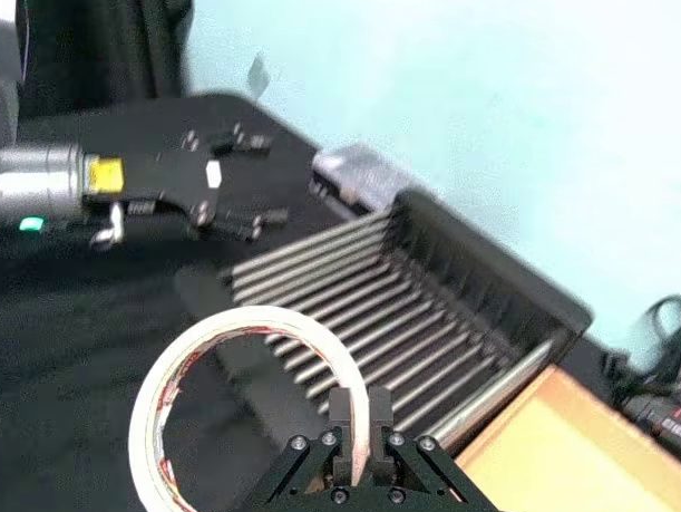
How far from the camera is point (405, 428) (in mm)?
341

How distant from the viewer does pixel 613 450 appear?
34.7cm

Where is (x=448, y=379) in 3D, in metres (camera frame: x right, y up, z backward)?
(0.095, -0.109, -0.384)

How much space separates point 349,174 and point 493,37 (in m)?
0.217

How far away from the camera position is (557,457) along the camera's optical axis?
34.7 centimetres

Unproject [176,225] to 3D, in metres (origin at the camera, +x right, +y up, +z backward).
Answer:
(-0.192, 0.035, -0.516)

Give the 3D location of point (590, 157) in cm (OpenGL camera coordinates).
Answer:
(22.8, 9.0, -39.9)

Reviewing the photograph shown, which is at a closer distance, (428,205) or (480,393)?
(480,393)

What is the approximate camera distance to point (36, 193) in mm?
307

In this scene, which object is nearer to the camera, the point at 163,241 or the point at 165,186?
the point at 165,186

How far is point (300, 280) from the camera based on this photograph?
16.82 inches

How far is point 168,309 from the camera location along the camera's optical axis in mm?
417

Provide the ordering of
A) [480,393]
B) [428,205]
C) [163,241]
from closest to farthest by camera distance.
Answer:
1. [480,393]
2. [428,205]
3. [163,241]

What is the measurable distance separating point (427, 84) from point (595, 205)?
234mm

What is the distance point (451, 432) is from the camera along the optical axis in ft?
0.886

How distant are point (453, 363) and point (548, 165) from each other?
217mm

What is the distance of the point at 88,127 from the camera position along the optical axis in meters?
0.663

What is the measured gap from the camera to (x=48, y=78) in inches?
35.29

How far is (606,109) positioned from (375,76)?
0.965 ft

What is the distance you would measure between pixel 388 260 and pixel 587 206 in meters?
0.203

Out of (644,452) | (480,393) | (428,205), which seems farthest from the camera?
(428,205)

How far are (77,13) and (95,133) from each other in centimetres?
37.7

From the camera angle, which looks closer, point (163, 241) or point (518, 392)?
point (518, 392)
